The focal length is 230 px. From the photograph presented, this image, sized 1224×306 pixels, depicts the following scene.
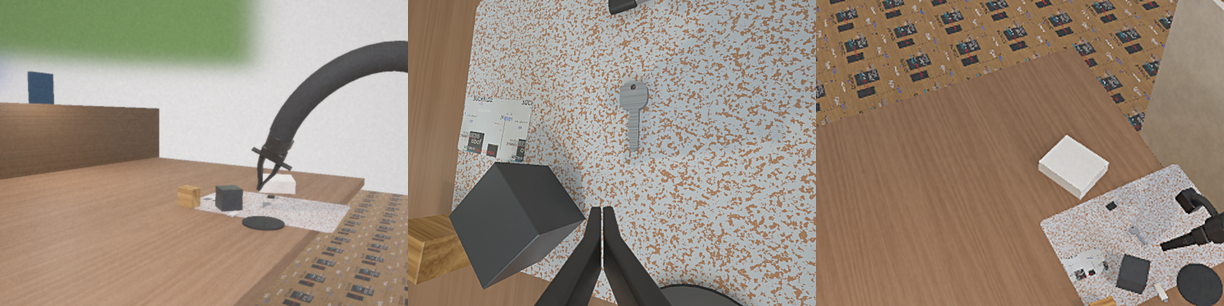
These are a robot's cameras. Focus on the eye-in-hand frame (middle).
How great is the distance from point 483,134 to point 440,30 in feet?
0.49

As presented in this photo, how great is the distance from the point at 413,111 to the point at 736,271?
35.0 cm

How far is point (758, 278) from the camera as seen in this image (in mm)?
130

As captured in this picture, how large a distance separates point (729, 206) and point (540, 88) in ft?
0.55

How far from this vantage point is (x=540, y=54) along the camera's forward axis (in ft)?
0.66

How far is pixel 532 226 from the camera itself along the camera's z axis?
124mm

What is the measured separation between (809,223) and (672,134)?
0.08 m

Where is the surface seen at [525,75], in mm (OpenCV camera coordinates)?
(-77, -69, 206)

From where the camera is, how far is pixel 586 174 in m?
0.17

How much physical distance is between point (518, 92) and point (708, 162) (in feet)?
0.55

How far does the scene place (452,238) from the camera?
183 millimetres

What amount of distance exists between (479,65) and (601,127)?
0.501 ft

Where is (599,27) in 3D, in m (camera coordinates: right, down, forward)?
(-0.009, -0.098, 0.182)

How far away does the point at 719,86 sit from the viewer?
0.479ft

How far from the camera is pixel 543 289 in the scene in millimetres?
179

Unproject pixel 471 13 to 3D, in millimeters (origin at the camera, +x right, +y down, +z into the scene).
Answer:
(-149, -146, 243)

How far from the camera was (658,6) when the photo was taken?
6.54 inches

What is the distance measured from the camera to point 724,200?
0.457 ft
